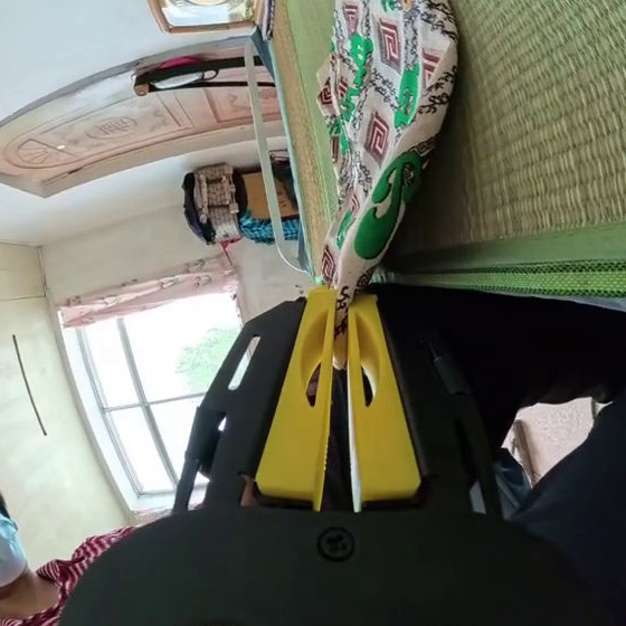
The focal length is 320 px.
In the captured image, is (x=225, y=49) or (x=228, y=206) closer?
(x=225, y=49)

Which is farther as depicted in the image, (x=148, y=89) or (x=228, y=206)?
(x=228, y=206)

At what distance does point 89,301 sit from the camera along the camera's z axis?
10.603 feet

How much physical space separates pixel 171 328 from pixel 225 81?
3022 mm

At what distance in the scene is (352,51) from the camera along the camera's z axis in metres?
0.297

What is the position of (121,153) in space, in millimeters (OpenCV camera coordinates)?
(-1483, -1184, 1994)

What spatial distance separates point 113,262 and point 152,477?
10.599ft

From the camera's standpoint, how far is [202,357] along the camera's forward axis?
12.383ft

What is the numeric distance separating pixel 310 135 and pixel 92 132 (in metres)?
1.768

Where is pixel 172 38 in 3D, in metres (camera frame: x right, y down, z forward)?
(-0.614, -1.124, 0.948)

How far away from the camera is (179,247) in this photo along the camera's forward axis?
129.85 inches

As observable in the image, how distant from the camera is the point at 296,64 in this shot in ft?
2.162

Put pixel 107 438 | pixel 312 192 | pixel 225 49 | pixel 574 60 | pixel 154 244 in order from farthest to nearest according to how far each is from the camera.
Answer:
pixel 107 438, pixel 154 244, pixel 225 49, pixel 312 192, pixel 574 60

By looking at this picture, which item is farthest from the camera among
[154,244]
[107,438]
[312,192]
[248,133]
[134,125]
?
[107,438]

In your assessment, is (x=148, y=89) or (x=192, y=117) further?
(x=192, y=117)

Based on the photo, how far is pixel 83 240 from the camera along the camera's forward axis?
315.8 cm

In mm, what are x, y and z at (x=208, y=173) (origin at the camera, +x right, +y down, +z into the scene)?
(-889, -1146, 2426)

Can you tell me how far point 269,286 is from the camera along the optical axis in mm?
3531

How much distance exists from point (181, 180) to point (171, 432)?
3.237 m

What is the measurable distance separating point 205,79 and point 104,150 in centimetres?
118.4

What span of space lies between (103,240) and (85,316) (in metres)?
0.922

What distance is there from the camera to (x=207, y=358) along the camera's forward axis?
3784 millimetres

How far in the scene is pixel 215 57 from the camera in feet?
3.751
